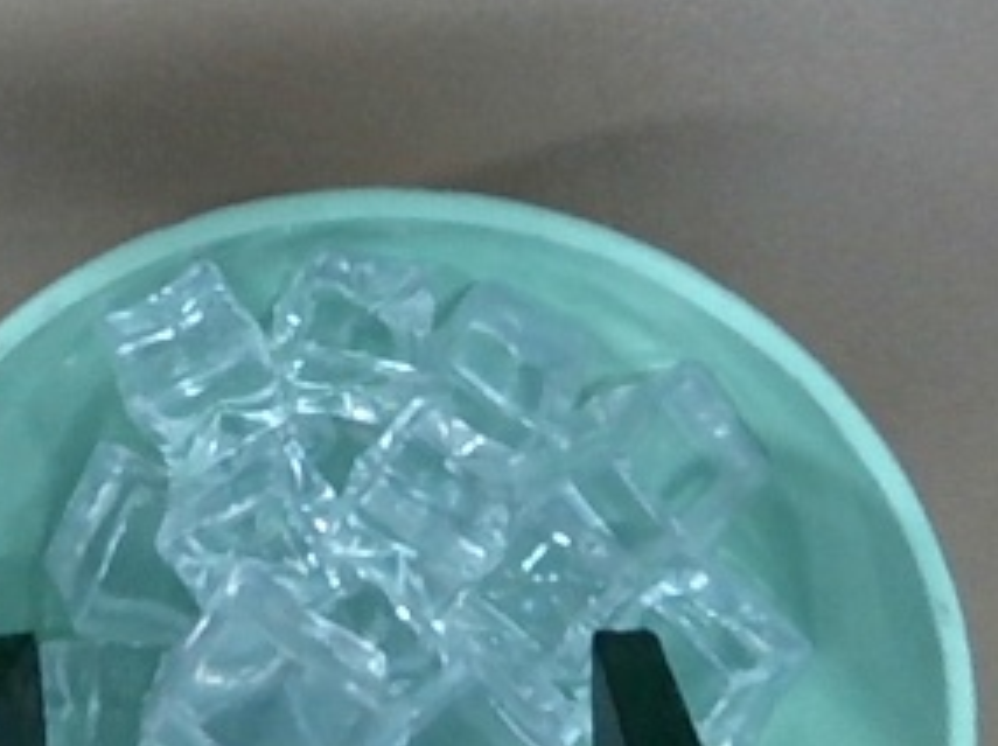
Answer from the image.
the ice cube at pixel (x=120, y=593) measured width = 1.6cm
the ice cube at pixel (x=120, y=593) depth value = 18.7cm
